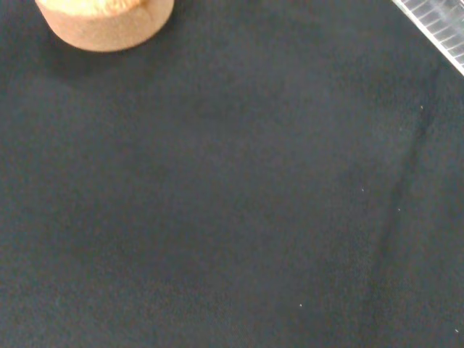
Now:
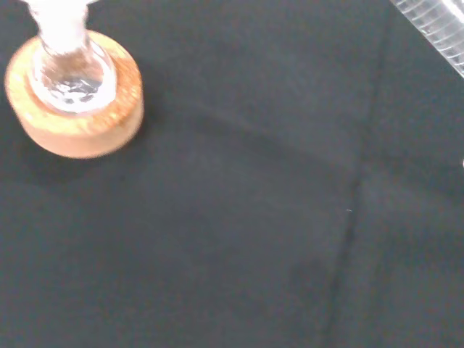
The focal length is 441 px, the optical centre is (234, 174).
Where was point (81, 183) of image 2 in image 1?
[103, 77]
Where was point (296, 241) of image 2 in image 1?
[350, 143]
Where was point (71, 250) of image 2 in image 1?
[90, 147]
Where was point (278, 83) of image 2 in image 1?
out of view
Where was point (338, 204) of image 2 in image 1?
[406, 102]
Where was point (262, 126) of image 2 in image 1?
[311, 14]
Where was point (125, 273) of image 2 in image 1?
[148, 173]
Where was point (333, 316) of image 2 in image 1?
[394, 228]
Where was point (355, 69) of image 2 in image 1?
out of view
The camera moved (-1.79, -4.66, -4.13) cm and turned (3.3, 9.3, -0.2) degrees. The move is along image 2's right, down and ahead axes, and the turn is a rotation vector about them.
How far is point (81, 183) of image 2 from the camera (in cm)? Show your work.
Match in image 1: (103, 77)
Lens distortion: small
With the camera's turn undone = (103, 77) rotated by (-3.3, -9.3, 0.2) degrees = (23, 97)
Shift in y = 97 - 183 = -86 px
Pixels from centre = 97 - 174 = -77 px
Depth = (focal length × move down - pixels from centre × move ahead) / shift = (441 × (-4.66) - (-77) × (-4.13)) / (-86) = (-2055.06 - 318.01) / (-86) = -2373.07 / (-86) = 27.6 cm
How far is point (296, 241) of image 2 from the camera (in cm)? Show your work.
Match in image 1: (350, 143)
Lens distortion: small
With the camera's turn undone = (350, 143) rotated by (-3.3, -9.3, 0.2) degrees = (276, 169)
Shift in y = 169 - 241 = -72 px
Pixels from centre = 169 - 174 = -5 px
Depth = (focal length × move down - pixels from centre × move ahead) / shift = (441 × (-4.66) - (-5) × (-4.13)) / (-72) = (-2055.06 - 20.65) / (-72) = -2075.71 / (-72) = 28.8 cm
